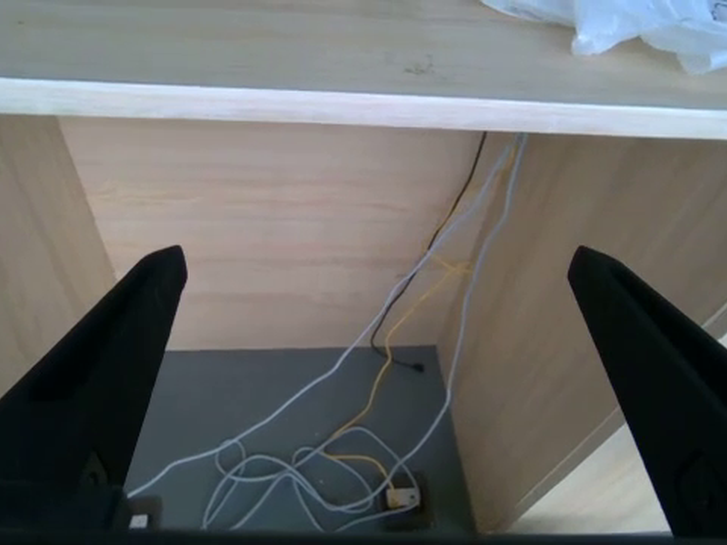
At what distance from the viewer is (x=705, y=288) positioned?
19.76 inches

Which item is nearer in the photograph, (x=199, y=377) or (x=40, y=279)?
(x=40, y=279)

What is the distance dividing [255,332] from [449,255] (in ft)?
1.62

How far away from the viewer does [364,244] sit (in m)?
1.03

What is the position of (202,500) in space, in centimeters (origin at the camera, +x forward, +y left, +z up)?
(103.8, 33.2, -47.5)

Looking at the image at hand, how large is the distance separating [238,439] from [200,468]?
0.10 metres

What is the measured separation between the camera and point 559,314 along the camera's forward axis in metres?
0.76

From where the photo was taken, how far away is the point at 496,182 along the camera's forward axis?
2.979 ft

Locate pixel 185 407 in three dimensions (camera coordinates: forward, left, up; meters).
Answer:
(1.163, 0.410, -0.316)

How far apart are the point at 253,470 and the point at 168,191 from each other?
61.5 cm

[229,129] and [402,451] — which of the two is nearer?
[229,129]

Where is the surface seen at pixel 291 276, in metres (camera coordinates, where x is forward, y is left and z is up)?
(1.078, 0.149, -0.009)

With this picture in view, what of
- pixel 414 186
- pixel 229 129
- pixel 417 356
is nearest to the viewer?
pixel 229 129

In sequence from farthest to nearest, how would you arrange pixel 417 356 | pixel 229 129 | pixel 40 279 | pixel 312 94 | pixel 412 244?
pixel 417 356 → pixel 412 244 → pixel 229 129 → pixel 40 279 → pixel 312 94

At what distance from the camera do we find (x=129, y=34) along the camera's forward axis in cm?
25.4

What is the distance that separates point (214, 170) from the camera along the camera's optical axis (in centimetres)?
86.7

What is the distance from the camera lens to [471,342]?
1084 mm

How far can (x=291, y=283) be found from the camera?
1.09m

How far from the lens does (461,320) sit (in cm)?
114.5

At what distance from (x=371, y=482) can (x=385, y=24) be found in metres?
1.00

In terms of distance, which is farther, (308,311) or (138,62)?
(308,311)

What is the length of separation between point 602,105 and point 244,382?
110.0 cm

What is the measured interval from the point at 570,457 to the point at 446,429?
1.565ft
